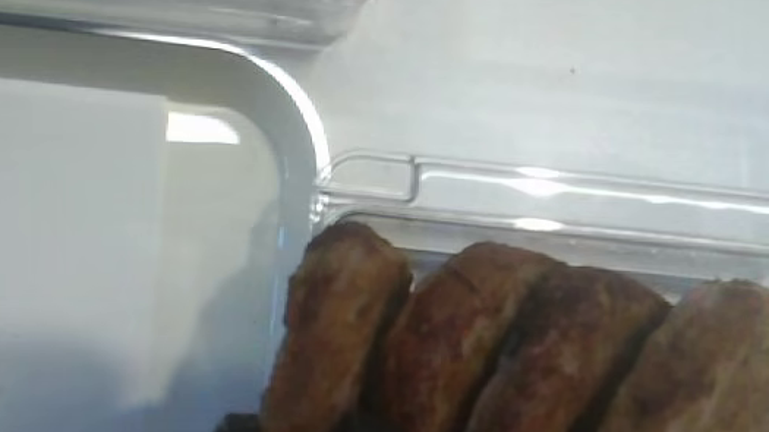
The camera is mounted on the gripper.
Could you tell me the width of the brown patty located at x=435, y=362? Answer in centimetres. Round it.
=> 2 centimetres
